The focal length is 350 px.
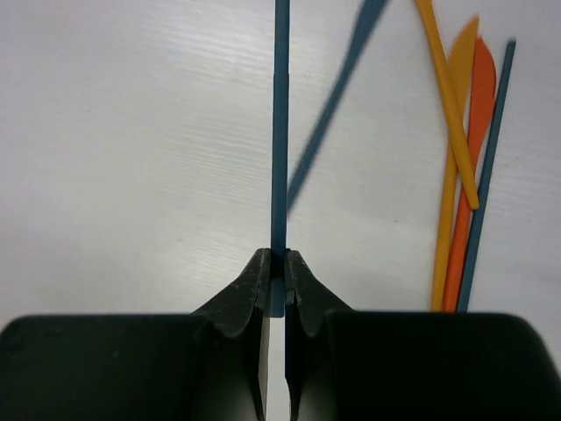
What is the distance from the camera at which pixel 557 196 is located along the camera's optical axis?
20.4cm

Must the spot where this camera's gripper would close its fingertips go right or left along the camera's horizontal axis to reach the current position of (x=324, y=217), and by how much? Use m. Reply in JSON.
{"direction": "right", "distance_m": 0.032}

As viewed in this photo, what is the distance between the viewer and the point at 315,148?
8.98 inches

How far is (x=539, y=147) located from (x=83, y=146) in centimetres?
31.1

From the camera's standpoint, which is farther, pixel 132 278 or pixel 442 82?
pixel 132 278

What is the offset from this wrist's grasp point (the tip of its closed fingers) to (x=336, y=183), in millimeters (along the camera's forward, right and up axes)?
(81, 39, 38)

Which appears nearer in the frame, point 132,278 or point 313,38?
point 313,38

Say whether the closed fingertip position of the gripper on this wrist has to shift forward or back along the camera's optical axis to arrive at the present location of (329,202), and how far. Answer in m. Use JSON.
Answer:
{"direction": "forward", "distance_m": 0.083}

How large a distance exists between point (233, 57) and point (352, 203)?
4.97 inches

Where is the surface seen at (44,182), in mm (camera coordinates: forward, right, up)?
(277, -189, 21)

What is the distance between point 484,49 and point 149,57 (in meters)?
0.216

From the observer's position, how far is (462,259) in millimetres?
217

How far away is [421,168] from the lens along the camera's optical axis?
21.7cm

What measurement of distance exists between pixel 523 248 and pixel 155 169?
0.253 meters

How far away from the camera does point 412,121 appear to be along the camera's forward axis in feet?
0.703

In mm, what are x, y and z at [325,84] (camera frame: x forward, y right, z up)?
(221, 31, 80)

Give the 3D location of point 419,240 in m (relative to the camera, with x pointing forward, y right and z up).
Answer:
(0.224, 0.092, -0.021)

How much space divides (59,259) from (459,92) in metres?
0.322

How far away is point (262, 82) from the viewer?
0.753 ft

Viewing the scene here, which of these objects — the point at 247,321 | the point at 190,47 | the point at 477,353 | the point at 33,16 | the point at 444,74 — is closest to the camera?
the point at 477,353

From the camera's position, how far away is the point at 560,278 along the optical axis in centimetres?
21.0

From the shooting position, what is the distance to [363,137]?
0.727 feet

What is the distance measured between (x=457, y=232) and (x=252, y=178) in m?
0.138

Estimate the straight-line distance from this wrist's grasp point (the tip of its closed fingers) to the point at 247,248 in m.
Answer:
0.103

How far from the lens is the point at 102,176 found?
265 mm

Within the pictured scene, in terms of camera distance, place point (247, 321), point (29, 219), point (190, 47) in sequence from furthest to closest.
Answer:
1. point (29, 219)
2. point (190, 47)
3. point (247, 321)

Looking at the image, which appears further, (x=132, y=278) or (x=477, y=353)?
(x=132, y=278)
